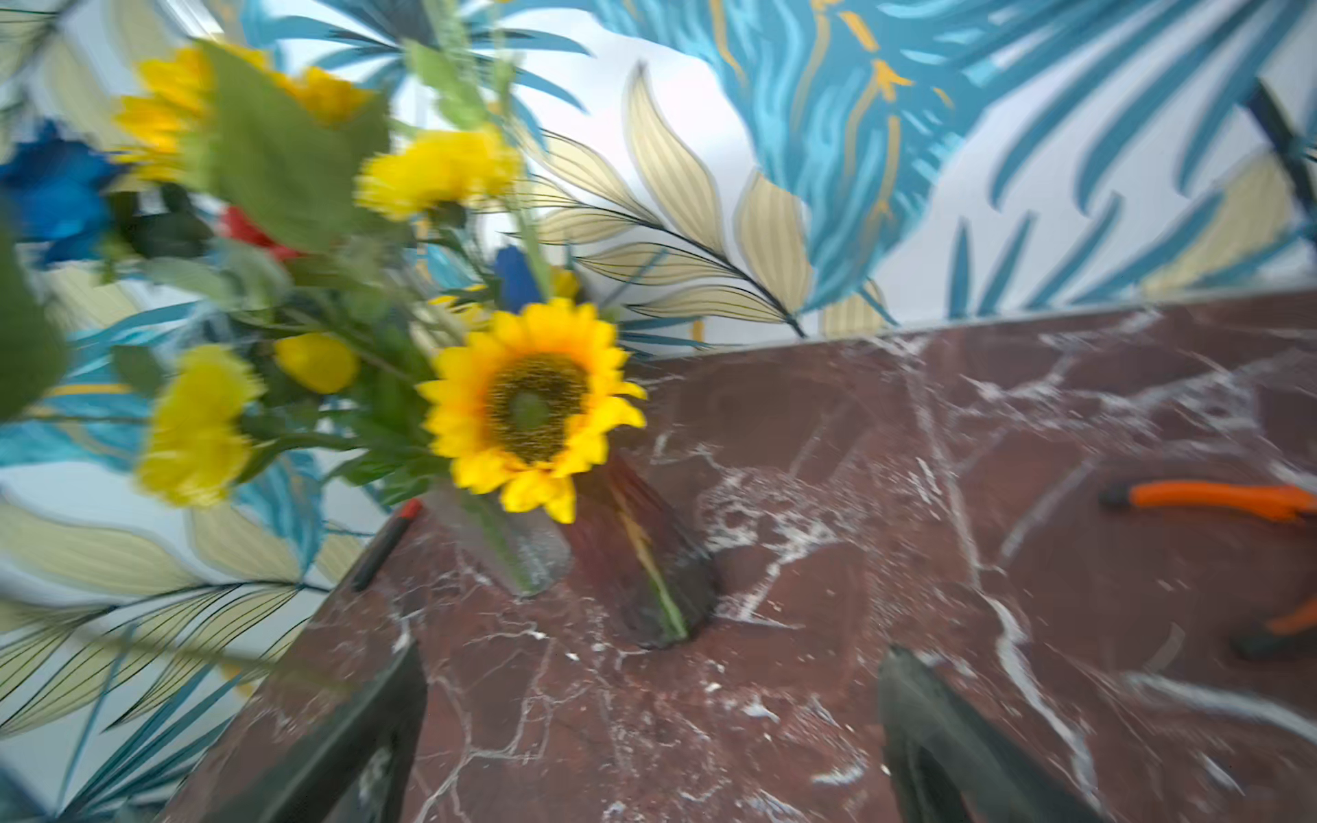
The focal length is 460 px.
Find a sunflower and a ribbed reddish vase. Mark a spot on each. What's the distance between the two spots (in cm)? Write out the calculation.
Sunflower: pixel (523, 392), depth ≈ 22.7 cm
Ribbed reddish vase: pixel (642, 561), depth ≈ 35.5 cm
Difference in the image plane ≈ 13.0 cm
Depth difference = 35.5 − 22.7 = 12.8 cm
Straight-line distance = √(difference in the image plane² + depth difference²) = √(13.0² + 12.8²) = 18.2 cm
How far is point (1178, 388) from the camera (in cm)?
36.3
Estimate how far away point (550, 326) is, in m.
0.227
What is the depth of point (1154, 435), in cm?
34.9
